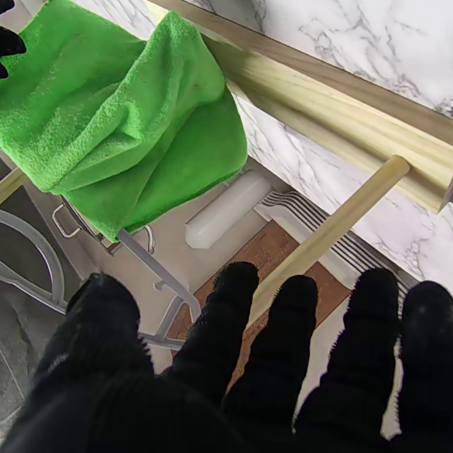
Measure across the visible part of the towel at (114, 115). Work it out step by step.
Actual span ≈ 17.1 cm
Endpoints: (40, 190), (199, 30)
Span in pixels = √((199 − 40)² + (190 − 30)²) = 226 px
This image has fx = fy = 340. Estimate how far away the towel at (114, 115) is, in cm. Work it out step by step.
Depth = focal length × actual span / span in pixels = 340 × 17.1 / 226 = 25.7 cm
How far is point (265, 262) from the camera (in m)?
0.516
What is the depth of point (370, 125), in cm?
22.7
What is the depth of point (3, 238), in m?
0.651
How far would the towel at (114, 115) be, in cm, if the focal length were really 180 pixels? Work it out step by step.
Depth = focal length × actual span / span in pixels = 180 × 17.1 / 226 = 13.6 cm
